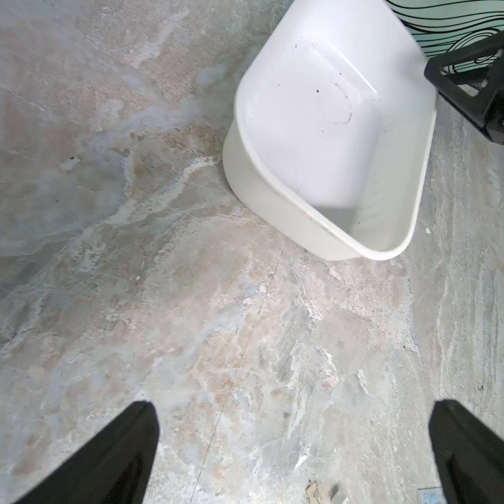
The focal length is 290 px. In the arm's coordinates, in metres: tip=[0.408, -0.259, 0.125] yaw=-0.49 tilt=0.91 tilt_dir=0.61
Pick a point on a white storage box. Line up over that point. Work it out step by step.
White storage box: at (329, 139)
Where the gripper would land: (204, 382)
Error right in the image ≈ 0.107 m
Error up in the image ≈ 0.214 m
Image right, in the arm's axes = (cos(yaw), sin(yaw)) = (cos(-0.49), sin(-0.49)) = (0.882, -0.471)
Image up, in the arm's axes = (-sin(yaw), cos(yaw)) = (0.471, 0.882)
Move = error right × image right + error up × image up = 0.107 × (0.882, -0.471) + 0.214 × (0.471, 0.882) = (0.195, 0.138) m
New position = tip + move = (0.408, -0.259) + (0.195, 0.138) = (0.603, -0.121) m
Length of the move = √(0.195² + 0.138²) = 0.239 m
Already lined up (within 0.02 m)? 0.239 ≥ 0.02, so no
